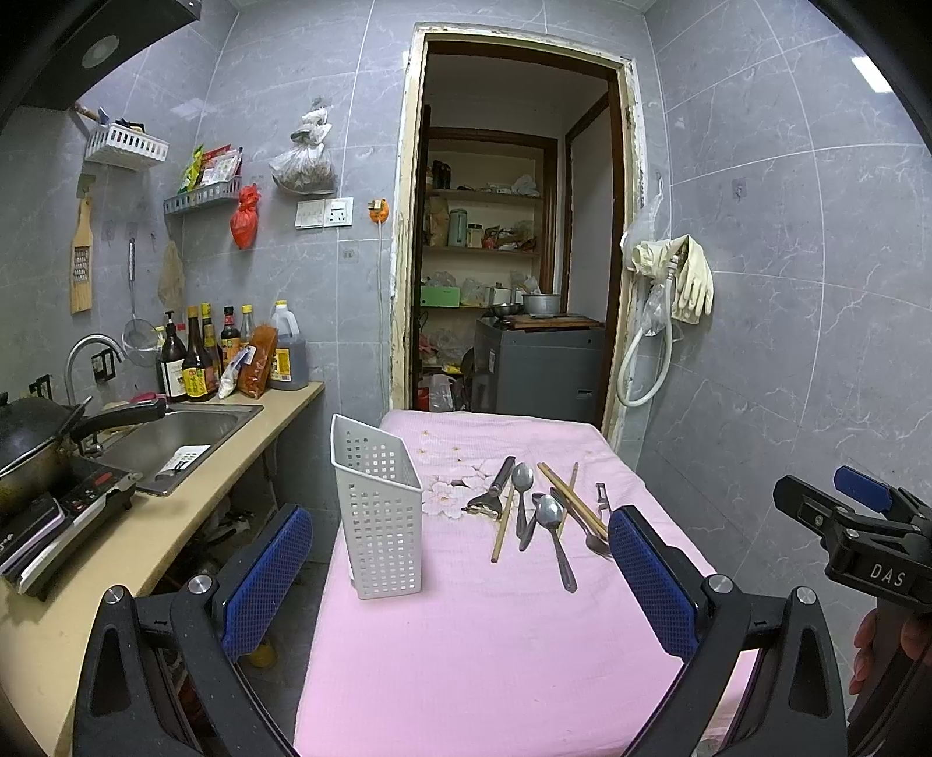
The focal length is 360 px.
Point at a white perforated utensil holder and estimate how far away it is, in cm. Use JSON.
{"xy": [382, 513], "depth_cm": 29.3}
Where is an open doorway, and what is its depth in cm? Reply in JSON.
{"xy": [513, 233], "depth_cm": 210.9}
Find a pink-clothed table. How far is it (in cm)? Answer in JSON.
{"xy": [484, 641], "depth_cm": 28.5}
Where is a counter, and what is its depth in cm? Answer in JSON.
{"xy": [175, 513], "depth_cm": 38.0}
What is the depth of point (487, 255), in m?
2.174
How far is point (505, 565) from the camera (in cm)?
38.9
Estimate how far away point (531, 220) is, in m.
2.116
